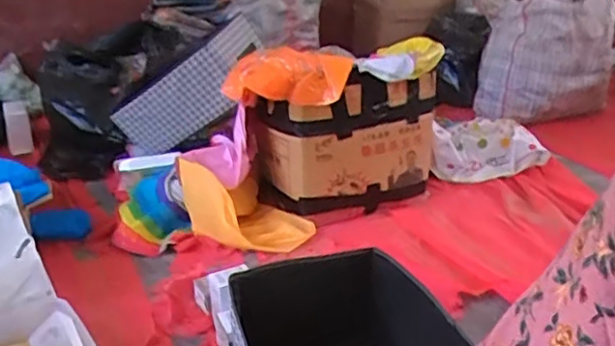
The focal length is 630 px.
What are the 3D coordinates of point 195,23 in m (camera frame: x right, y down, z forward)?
(-0.424, -0.568, 2.409)

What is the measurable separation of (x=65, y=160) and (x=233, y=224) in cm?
68.0

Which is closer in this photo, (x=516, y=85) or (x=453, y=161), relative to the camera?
(x=453, y=161)

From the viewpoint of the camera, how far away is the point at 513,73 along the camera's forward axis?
96.23 inches

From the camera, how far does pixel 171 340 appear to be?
48.33 inches

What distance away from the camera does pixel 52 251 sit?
1443 millimetres

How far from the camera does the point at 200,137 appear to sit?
1.896 meters

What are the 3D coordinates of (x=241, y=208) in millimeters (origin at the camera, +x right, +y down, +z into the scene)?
(-173, 92, 1655)

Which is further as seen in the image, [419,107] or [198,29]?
[198,29]

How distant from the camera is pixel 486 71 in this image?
8.420ft

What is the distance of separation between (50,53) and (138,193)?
733 millimetres

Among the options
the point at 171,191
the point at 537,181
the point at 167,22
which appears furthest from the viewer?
the point at 167,22

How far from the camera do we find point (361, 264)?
1.178 metres

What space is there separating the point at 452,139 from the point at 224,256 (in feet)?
2.863

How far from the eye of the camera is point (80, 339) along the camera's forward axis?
1127mm

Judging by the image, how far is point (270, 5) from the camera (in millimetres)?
2665

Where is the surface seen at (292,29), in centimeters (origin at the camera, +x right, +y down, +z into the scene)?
(-6.2, -59.5, 262.5)

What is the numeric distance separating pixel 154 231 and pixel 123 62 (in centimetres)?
76.2

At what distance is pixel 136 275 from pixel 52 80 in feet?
3.397

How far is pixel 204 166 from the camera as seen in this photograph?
1.547 meters

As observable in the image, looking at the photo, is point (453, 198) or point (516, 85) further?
point (516, 85)

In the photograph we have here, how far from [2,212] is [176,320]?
1.302 ft

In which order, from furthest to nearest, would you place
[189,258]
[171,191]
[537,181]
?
[537,181]
[171,191]
[189,258]
